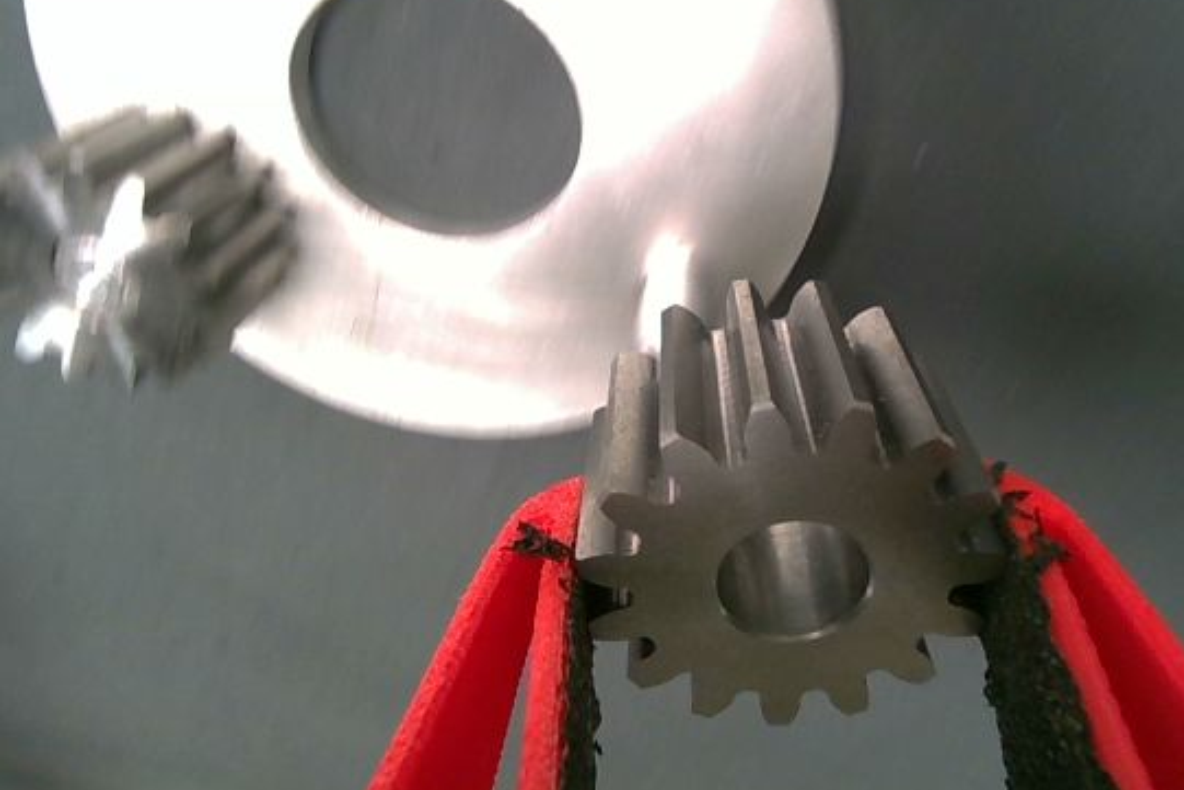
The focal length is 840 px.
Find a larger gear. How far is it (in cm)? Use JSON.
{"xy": [859, 517], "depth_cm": 7.8}
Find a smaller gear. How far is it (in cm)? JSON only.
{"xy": [143, 237], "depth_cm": 12.6}
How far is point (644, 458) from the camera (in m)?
0.08
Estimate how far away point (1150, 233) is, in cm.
15.8
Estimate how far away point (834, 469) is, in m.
0.08
